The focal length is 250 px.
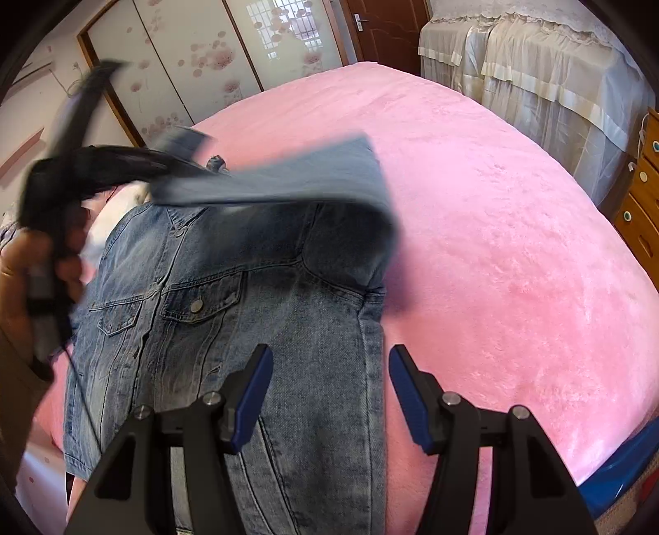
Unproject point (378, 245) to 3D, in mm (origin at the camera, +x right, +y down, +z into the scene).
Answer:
(38, -31, 193)

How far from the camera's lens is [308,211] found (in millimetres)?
276

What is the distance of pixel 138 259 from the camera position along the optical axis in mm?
362

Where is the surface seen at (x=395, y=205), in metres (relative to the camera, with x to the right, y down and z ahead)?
(0.071, -0.084, 0.254)

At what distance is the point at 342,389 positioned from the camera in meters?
0.160

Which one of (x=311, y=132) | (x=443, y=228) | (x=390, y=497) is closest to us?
(x=390, y=497)

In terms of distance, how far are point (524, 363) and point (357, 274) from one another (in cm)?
14.9

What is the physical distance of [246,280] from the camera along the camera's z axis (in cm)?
24.6

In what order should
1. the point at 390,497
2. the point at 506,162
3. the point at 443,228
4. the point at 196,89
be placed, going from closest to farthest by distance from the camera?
the point at 390,497, the point at 443,228, the point at 506,162, the point at 196,89

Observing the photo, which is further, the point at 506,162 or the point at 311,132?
the point at 311,132

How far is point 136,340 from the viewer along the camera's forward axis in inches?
9.89

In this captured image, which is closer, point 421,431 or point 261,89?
point 421,431

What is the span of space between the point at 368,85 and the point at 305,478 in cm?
90.2

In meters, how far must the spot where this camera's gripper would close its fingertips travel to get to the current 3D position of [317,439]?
0.071

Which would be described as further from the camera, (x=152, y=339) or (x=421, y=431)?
(x=152, y=339)

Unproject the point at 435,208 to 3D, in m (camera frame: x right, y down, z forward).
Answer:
(0.110, -0.079, 0.238)

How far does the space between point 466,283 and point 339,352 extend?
116mm

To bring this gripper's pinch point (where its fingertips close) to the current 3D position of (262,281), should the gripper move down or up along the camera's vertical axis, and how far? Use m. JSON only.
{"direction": "up", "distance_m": 0.039}

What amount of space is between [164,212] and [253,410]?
18.42 inches

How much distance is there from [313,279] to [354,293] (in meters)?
0.038

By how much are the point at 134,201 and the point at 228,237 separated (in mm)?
318

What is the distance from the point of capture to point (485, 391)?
0.138 metres

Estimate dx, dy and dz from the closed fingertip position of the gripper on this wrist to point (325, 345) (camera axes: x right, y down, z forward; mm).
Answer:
(-4, 8, 52)

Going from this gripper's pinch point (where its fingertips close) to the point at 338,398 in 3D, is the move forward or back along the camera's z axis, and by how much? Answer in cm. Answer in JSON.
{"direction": "forward", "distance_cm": 2.9}

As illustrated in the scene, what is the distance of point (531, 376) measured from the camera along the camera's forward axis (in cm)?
12.8

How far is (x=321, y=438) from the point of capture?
14.7 cm

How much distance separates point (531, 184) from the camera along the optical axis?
221mm
